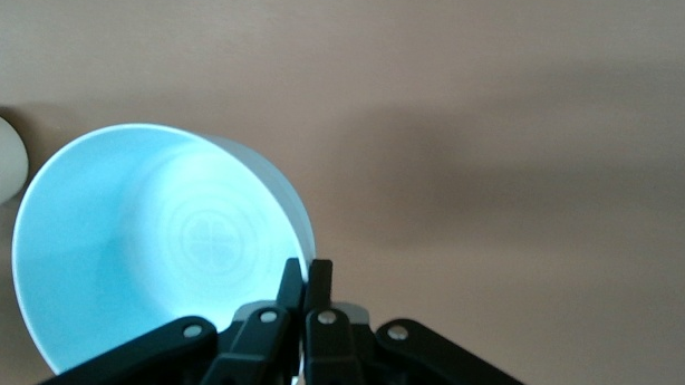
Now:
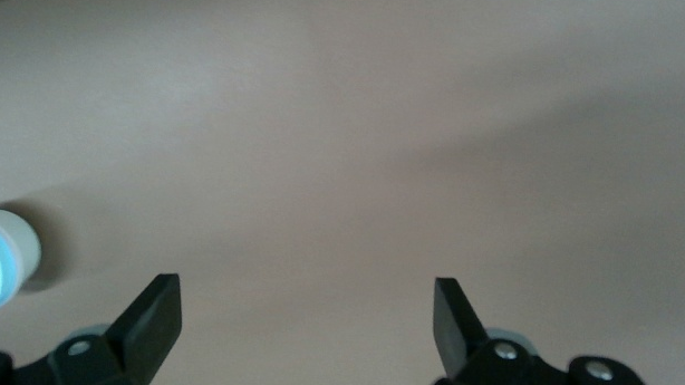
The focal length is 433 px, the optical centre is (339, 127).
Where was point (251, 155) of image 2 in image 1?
[293, 128]
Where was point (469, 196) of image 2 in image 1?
[561, 257]
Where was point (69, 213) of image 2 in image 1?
[66, 137]
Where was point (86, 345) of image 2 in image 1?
on the gripper
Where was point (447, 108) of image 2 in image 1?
[570, 137]
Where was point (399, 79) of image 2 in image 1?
[516, 81]
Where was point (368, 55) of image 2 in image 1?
[483, 37]
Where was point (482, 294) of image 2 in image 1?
[537, 378]
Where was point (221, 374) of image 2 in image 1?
hidden
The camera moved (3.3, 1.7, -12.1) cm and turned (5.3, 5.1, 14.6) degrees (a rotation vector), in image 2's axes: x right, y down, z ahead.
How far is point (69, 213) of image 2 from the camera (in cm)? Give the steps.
Match in image 1: (66, 137)
Lens distortion: small
Corrected for the turn = (66, 137) rotated by (-5.3, -5.1, -14.6) degrees = (22, 258)
Parallax in x = 22 - 69 = -47 px
Pixels from centre = 22 - 339 = -317 px
Depth = (focal length * move right - pixels from centre * move ahead) / parallax = (433 * 3.3 - (-317) * (-12.1)) / (-47) = (1428.9 - 3835.7) / (-47) = -2406.8 / (-47) = 51.2 cm
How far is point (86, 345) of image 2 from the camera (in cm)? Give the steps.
Match in image 1: it moves with the camera, so can't triangulate
Depth: about 10.6 cm
